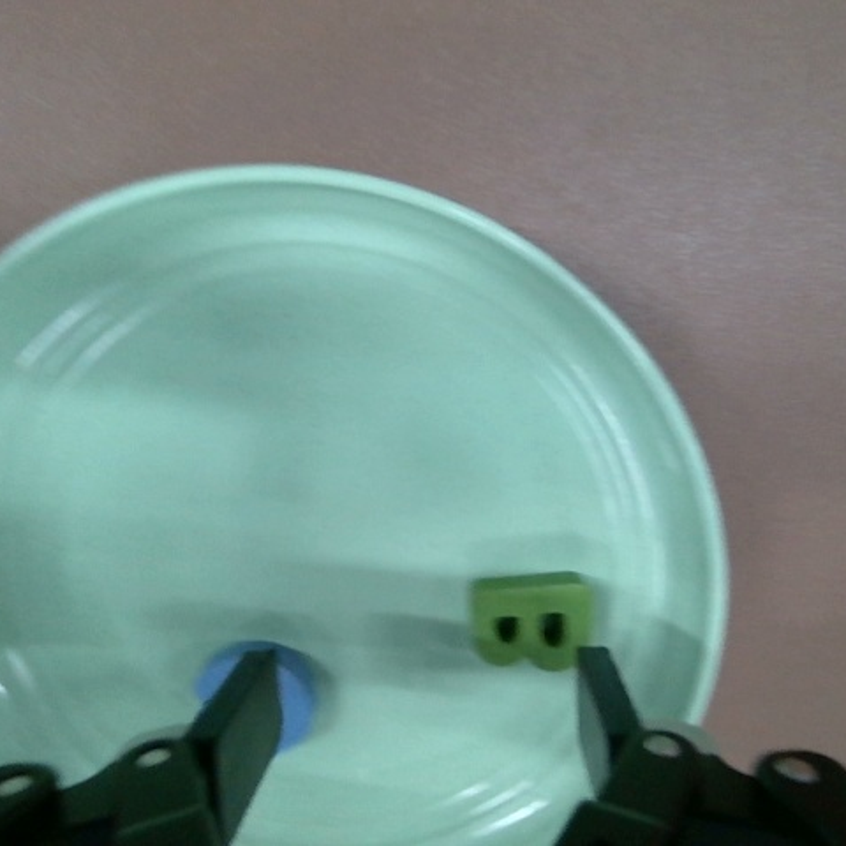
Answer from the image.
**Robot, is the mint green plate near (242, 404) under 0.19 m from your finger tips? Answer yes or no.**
yes

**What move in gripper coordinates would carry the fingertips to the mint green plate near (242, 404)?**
left by 0.045 m, then up by 0.064 m, then forward by 0.011 m

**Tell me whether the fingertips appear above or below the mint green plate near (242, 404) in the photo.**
below

